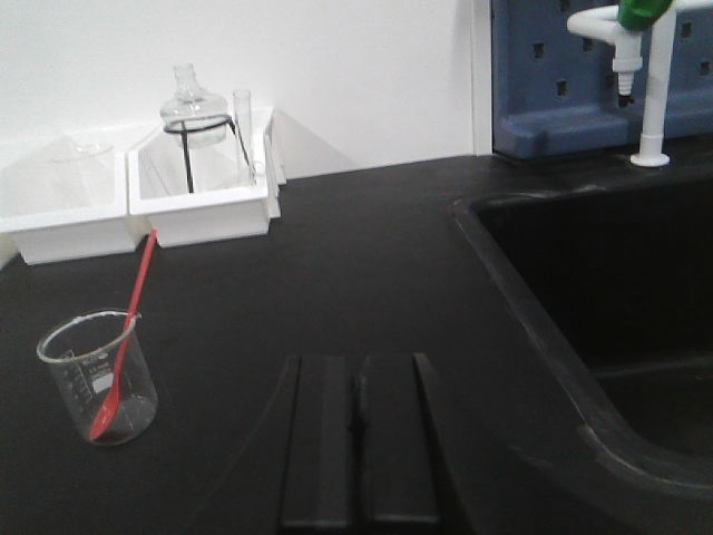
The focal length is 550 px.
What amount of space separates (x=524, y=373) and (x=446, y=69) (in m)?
0.551

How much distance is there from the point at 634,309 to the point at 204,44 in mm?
672

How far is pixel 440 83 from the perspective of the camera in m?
0.816

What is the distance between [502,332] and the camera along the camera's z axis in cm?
42.7

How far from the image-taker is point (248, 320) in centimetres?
48.6

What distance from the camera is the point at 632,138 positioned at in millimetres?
756

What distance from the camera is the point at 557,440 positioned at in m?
0.325

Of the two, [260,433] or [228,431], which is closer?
[260,433]

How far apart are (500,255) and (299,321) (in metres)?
0.209

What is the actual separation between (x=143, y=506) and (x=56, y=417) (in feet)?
0.403

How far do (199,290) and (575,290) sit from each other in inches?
17.85

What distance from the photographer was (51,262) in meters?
0.655

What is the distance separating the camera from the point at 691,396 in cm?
66.0

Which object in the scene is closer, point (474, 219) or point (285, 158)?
point (474, 219)

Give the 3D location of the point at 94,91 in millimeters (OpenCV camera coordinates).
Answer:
(-370, -223, 785)

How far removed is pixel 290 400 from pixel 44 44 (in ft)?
2.729

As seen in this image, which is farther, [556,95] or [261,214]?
[556,95]

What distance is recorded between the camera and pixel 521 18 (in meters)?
0.757

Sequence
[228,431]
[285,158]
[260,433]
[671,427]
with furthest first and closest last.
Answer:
[285,158], [671,427], [228,431], [260,433]

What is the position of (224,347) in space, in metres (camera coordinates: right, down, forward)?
(-0.107, 0.079, 0.450)

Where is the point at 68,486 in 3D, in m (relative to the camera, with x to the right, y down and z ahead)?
(-0.172, 0.142, 0.333)

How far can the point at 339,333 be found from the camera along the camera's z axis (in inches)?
17.79

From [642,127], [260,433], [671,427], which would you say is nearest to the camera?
[260,433]
